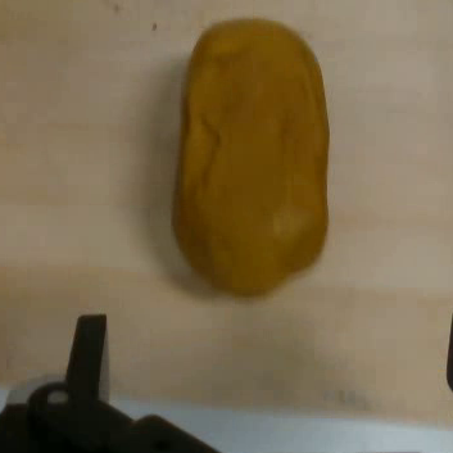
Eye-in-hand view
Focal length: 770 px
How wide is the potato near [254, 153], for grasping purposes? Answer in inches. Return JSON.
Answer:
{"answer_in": 1.8}
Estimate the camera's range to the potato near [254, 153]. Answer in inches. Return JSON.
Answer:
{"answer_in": 9.3}
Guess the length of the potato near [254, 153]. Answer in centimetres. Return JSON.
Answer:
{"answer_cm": 8.9}
